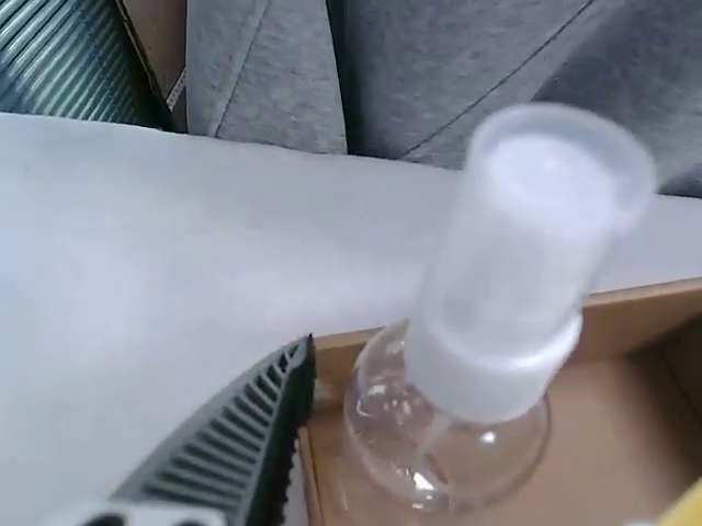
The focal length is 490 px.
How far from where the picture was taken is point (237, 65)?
0.831 feet

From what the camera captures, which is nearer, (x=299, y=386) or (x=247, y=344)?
(x=299, y=386)

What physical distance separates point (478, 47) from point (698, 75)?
109mm

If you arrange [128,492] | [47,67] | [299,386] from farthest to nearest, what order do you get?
[47,67] → [299,386] → [128,492]

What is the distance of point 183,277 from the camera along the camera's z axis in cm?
23.5

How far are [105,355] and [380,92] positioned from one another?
195 millimetres

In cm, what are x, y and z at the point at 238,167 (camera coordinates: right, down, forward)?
(-6.5, -5.4, 27.9)

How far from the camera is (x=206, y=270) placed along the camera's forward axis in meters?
0.24

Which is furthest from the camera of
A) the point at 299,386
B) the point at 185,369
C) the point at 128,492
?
the point at 185,369

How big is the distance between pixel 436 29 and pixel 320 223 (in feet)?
0.37

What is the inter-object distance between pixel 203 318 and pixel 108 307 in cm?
4.3

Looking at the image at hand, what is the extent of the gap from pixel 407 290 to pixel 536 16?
14.8 centimetres

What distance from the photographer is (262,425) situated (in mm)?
98

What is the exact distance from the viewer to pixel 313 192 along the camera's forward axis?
0.895 feet

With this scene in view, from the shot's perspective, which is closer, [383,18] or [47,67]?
[383,18]

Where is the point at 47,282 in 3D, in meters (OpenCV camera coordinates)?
(-0.141, 0.009, 0.230)

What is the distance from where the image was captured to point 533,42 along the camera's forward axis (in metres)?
0.26

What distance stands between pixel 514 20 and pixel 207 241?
187mm

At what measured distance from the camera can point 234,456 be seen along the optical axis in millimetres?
89

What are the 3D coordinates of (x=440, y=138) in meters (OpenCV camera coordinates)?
(0.053, -0.075, 0.299)

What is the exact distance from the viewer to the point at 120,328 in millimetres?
219

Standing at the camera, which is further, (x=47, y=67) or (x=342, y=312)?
(x=47, y=67)

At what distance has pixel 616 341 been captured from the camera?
0.21 m
